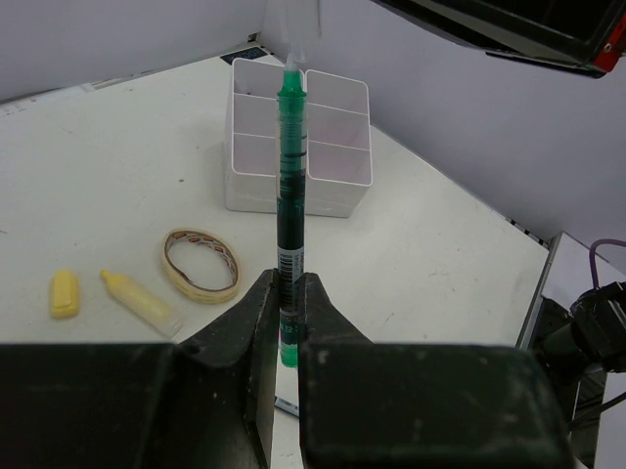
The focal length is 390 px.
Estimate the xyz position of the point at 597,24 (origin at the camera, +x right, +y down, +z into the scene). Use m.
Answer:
(0.071, -0.052, 0.092)

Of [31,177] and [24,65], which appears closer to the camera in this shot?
[31,177]

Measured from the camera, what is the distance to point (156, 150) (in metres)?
0.536

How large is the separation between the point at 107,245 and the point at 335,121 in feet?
1.105

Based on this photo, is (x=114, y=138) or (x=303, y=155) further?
(x=114, y=138)

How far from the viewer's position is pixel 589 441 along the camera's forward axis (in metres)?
0.029

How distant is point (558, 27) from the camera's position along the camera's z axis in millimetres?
93

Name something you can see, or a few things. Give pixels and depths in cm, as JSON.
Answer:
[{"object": "white table", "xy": [118, 166], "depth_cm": 50.1}, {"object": "green pen", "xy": [291, 176], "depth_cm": 12.0}]

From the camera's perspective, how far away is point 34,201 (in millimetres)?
434

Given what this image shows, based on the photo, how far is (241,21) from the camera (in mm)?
782

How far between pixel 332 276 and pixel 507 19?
0.414 m

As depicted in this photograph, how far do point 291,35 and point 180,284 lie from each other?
356 mm

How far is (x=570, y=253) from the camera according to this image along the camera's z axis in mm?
666

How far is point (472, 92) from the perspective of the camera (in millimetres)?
661

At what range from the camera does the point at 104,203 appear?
0.459 metres

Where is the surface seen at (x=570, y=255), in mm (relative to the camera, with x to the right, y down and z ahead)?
(462, 30, 662)

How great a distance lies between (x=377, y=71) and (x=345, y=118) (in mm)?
265

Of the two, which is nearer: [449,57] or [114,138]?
[114,138]
